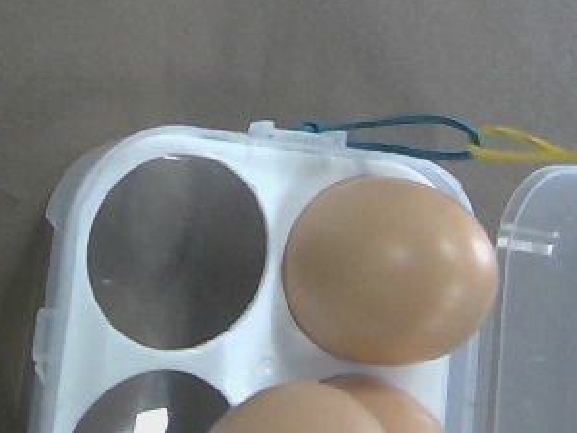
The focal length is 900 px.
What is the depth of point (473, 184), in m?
0.26
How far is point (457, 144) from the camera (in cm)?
26.2
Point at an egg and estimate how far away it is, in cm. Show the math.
Position in the image: (388, 263)
Opposite edges: (283, 270), (496, 270)
Span in the image = 496 - 283 = 213 px
True span ≈ 4.6 cm
Distance from the camera = focal length · true span / span in the image = 900 · 4.6 / 213 = 19.4 cm
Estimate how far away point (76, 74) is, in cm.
22.1
